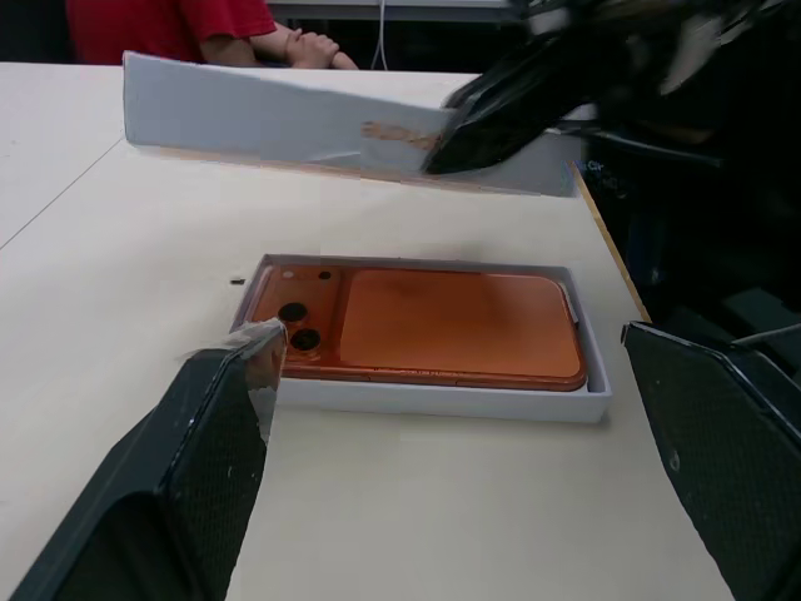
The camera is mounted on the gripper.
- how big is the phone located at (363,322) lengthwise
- about 163mm
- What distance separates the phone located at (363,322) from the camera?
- about 241mm
